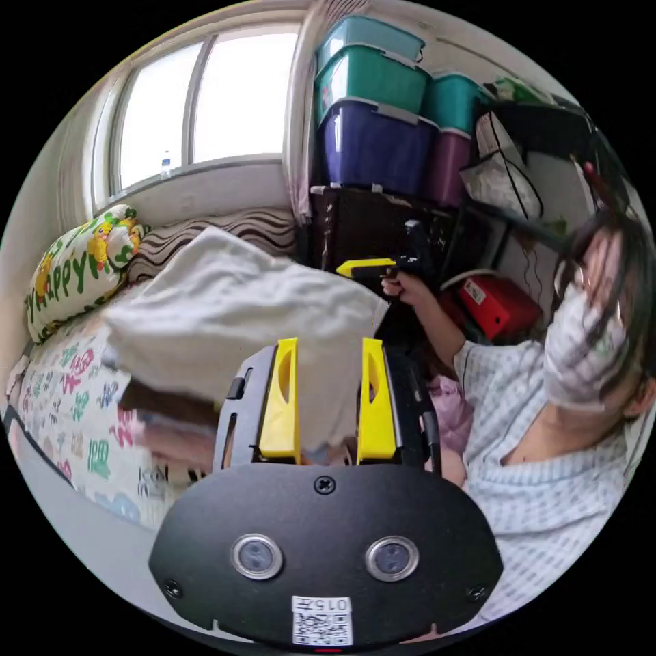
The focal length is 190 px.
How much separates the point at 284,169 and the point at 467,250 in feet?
3.188

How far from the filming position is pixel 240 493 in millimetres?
41

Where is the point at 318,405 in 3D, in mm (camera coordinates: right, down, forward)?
(-14, 86, 224)

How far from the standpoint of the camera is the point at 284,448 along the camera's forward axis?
0.202ft

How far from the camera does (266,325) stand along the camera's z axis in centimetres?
20.5

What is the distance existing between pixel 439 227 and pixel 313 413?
0.765 metres

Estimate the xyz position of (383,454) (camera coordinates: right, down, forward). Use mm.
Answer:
(20, 43, 60)

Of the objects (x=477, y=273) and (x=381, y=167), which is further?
(x=477, y=273)

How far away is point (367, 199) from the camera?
20.30 inches

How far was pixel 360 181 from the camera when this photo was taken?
51.0 centimetres

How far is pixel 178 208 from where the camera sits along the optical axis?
2.474 feet

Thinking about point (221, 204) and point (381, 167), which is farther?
point (221, 204)

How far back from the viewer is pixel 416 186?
0.539 m

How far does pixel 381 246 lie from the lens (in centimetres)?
64.1

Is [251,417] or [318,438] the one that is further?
[318,438]

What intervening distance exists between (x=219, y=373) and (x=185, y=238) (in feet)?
2.980

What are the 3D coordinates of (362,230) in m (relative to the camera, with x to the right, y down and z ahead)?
(0.110, -0.351, 0.589)

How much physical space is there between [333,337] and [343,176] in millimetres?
582

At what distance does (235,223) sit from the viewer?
2.492ft

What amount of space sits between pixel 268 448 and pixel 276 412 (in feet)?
0.052

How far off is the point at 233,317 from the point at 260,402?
0.455 feet

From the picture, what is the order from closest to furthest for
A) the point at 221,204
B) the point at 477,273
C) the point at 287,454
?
the point at 287,454
the point at 477,273
the point at 221,204

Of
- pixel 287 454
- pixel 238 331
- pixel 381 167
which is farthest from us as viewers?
pixel 381 167
